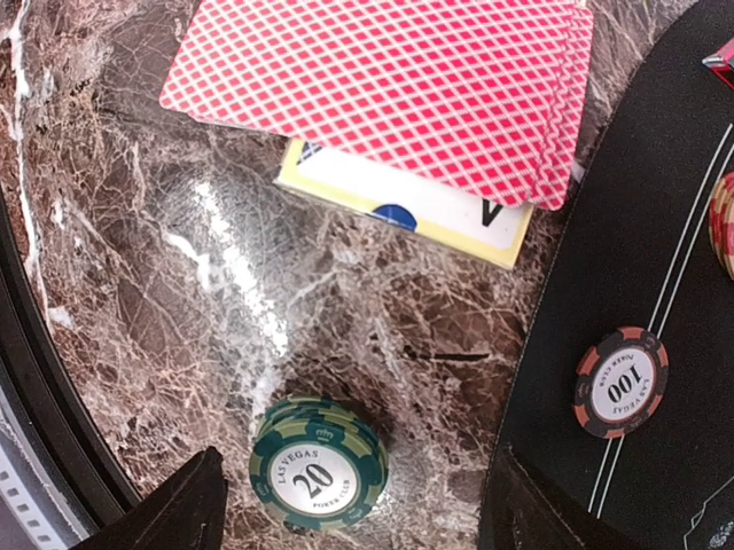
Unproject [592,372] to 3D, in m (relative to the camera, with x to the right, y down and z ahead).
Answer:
(0.075, 0.031, 0.107)

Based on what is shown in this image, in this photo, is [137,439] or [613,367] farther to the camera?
[137,439]

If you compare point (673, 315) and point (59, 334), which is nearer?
point (673, 315)

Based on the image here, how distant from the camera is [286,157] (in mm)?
96

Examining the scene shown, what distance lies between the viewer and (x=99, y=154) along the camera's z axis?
0.396ft

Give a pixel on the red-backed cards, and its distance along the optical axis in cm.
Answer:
(390, 80), 7.6 cm

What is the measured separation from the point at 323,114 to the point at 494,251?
2.05 inches

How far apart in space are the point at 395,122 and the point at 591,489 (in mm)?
143

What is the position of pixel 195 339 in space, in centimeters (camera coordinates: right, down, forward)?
(-5.4, 2.2, 12.3)

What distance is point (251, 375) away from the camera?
0.123 meters

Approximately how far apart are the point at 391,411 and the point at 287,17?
115mm

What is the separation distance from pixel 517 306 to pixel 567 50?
0.244 feet

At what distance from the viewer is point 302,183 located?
96mm

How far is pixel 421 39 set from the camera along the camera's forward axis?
0.074 meters

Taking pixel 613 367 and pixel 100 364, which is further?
pixel 100 364

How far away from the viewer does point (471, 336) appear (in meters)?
0.116

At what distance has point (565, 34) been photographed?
71 millimetres

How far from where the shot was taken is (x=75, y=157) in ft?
0.400
